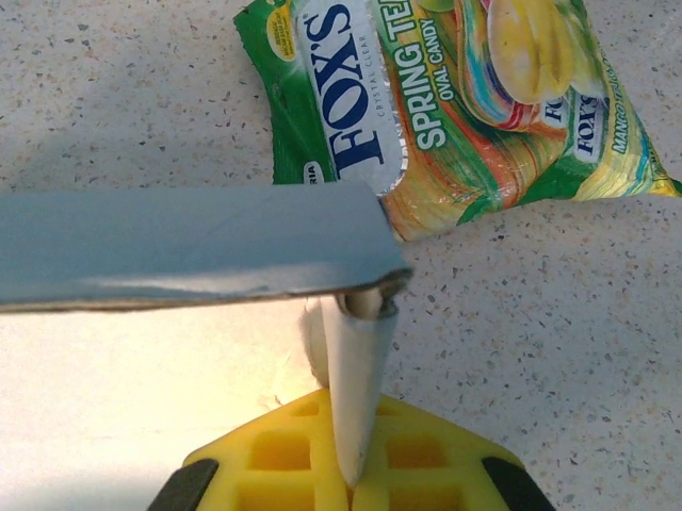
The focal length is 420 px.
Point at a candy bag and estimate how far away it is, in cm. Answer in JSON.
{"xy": [472, 109], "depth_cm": 15.7}
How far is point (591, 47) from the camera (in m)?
0.17
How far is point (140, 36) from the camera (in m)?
0.19
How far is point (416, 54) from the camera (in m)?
0.16
